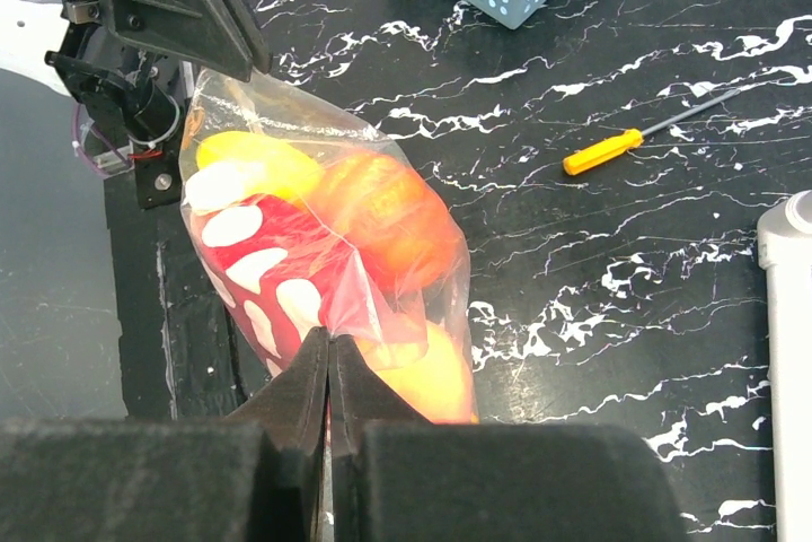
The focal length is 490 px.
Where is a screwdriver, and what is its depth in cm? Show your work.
Pixel: (615, 146)
Edges: (564, 169), (739, 91)
Apparent size = √((739 - 564)² + (169 - 91)²) = 192 px
Real size ≈ 16.9 cm
Depth = focal length · real size / apparent size = 490 · 16.9 / 192 = 43.1 cm
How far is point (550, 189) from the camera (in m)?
0.443
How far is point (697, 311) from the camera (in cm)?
39.1
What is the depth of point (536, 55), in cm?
48.1
